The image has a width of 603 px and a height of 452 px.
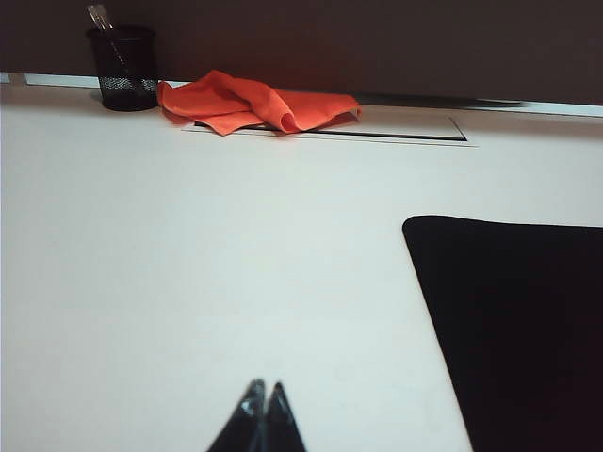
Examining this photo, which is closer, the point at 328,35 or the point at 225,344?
the point at 225,344

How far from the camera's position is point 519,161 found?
0.541 m

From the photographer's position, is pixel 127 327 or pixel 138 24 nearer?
pixel 127 327

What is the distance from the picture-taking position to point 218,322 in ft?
0.964

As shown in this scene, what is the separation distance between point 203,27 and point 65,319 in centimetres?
49.6

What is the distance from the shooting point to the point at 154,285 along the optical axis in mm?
321

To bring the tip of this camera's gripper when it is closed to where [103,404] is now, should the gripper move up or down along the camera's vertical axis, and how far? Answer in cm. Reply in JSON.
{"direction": "down", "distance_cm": 6.1}

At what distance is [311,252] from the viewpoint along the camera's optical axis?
0.363m

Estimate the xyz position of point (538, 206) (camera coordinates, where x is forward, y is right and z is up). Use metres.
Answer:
(0.447, 0.238, 0.021)

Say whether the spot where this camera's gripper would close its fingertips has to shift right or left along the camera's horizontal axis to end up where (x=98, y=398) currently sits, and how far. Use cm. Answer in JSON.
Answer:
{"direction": "left", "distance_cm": 11.0}

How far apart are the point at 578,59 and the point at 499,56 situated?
119mm

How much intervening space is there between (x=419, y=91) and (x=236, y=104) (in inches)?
11.36

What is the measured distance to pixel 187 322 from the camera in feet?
0.959

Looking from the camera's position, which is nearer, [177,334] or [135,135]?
[177,334]

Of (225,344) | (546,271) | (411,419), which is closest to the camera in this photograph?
(411,419)

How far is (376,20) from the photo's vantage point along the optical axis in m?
0.620

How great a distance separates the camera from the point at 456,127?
2.077 feet

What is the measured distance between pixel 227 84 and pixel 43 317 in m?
0.449

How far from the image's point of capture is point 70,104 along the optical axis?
2.077 feet

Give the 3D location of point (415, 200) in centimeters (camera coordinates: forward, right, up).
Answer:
(44.7, 11.1, 2.8)

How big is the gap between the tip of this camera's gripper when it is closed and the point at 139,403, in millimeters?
180

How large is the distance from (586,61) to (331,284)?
0.587 meters

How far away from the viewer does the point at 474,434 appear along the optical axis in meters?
0.232

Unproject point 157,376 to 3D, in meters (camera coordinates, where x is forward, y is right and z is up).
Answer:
(0.256, -0.091, -0.089)

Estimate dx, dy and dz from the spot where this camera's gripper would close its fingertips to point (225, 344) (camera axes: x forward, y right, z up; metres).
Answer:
(0.183, -0.045, -0.038)

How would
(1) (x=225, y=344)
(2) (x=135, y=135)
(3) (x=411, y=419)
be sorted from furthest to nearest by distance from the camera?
(2) (x=135, y=135)
(1) (x=225, y=344)
(3) (x=411, y=419)

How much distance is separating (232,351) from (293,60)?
511 millimetres
